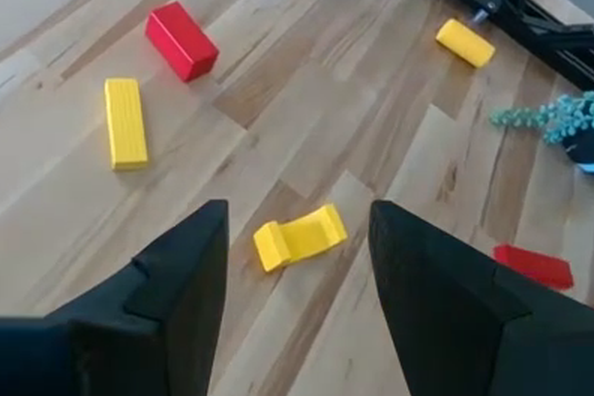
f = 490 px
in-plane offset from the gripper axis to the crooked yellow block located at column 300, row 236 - 0.02m right, then 0.14m down
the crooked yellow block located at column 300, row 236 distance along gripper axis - 0.23m
